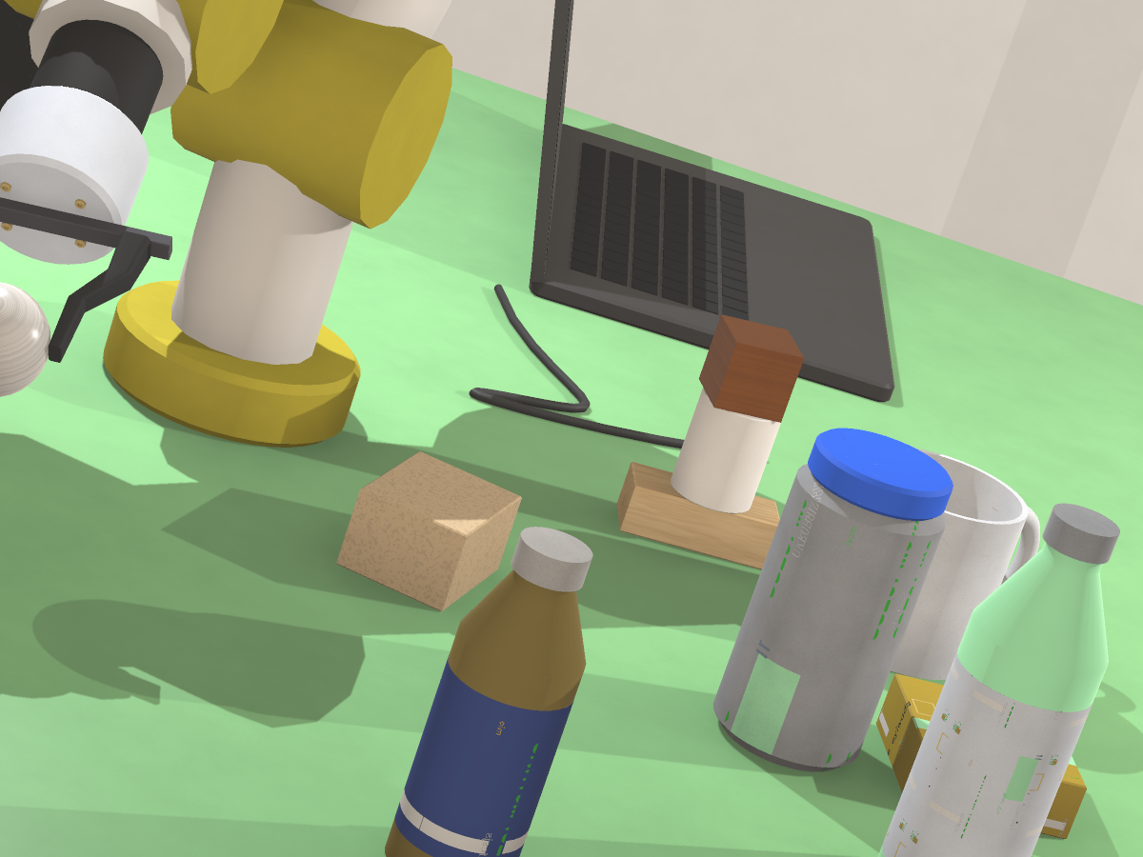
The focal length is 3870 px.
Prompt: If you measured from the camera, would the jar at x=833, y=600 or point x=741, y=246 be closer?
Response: Should be the jar at x=833, y=600.

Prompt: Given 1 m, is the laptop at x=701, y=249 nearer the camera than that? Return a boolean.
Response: False

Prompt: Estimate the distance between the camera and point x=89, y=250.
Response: 1.73 m, roughly.

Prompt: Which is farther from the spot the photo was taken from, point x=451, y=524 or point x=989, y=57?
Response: Point x=989, y=57 is the more distant one.

